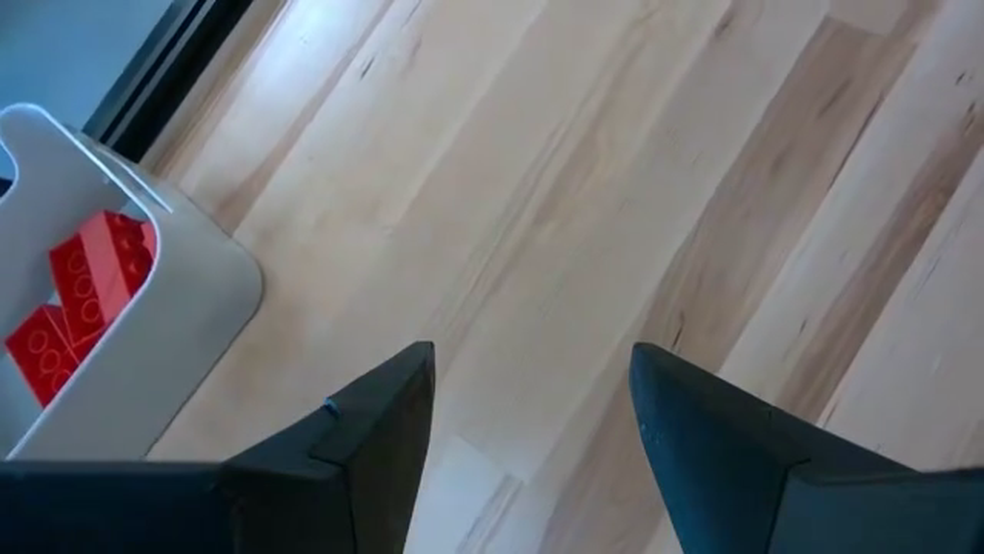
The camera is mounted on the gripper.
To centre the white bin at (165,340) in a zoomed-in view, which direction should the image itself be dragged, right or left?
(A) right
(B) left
A
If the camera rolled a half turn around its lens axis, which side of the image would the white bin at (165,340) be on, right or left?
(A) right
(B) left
A
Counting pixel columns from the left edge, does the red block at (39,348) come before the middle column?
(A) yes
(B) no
A
